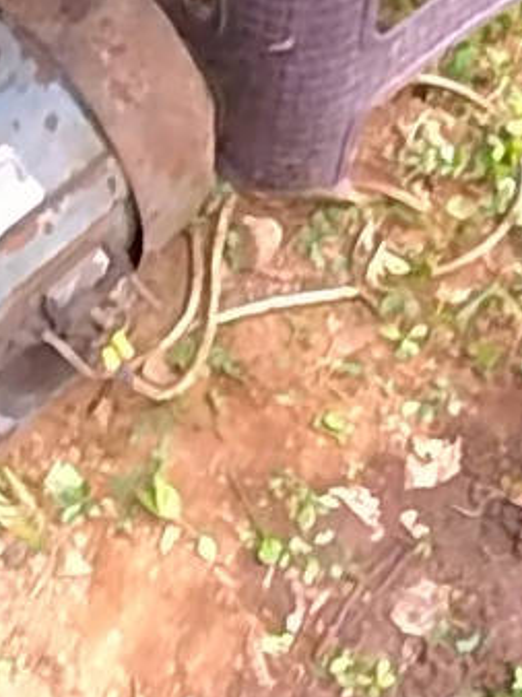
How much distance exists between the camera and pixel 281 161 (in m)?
0.673

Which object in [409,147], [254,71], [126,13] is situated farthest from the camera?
[409,147]

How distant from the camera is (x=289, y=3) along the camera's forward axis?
57.1 cm

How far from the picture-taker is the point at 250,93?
0.641 m

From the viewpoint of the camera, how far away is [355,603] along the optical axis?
0.593m

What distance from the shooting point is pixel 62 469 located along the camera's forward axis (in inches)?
24.10

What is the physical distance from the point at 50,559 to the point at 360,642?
16.6 centimetres

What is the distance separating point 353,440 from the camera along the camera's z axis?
2.075ft

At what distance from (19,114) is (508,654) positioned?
13.90 inches

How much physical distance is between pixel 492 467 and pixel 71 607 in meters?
0.237

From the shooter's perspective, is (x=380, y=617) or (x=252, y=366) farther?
(x=252, y=366)

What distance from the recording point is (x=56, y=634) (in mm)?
576

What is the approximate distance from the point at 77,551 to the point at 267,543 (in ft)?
0.330

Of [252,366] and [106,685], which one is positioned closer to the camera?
[106,685]

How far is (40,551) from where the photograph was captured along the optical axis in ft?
1.937

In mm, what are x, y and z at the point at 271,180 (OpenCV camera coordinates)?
(5, -96, 689)

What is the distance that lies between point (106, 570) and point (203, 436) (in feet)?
0.302

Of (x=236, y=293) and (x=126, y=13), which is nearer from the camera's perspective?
(x=126, y=13)

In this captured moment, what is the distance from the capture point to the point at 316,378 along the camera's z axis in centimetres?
64.7

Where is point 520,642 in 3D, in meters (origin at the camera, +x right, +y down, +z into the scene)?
(0.132, 0.150, 0.585)

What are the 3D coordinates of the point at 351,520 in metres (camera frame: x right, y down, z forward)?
(0.049, 0.092, 0.615)

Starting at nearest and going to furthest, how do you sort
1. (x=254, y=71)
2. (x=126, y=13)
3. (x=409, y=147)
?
1. (x=126, y=13)
2. (x=254, y=71)
3. (x=409, y=147)

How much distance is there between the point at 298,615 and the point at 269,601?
0.055 feet
